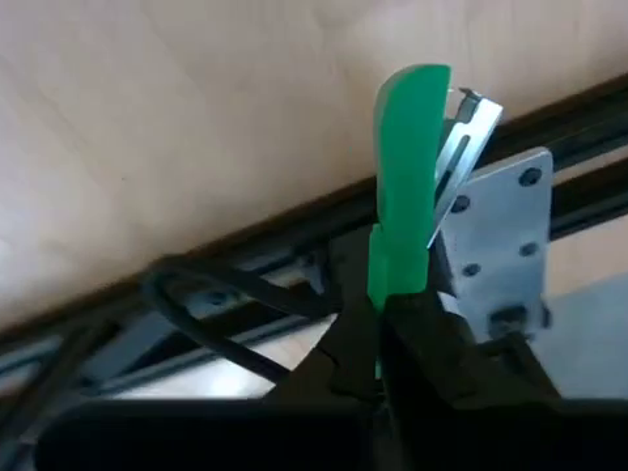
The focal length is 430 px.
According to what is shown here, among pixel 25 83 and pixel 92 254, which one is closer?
pixel 25 83

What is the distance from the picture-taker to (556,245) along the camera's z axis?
0.795ft

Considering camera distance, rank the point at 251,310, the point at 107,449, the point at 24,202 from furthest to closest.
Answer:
the point at 251,310, the point at 24,202, the point at 107,449

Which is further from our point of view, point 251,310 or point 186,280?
point 251,310

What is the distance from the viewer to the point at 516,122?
0.176m

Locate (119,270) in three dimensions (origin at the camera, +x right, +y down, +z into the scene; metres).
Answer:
(-0.094, 0.017, 0.210)

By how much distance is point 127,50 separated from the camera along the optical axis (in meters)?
0.136

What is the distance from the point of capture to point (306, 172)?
183 millimetres

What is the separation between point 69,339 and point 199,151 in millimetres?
113

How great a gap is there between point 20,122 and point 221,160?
0.223ft

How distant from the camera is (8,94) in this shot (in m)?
0.140

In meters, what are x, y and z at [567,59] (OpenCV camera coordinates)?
(0.099, -0.069, 0.160)

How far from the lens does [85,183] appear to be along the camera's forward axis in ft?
0.557

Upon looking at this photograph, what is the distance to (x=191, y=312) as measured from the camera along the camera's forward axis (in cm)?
20.0

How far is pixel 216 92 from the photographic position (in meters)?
0.150

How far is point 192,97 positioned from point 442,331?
118mm

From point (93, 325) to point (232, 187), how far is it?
0.095m
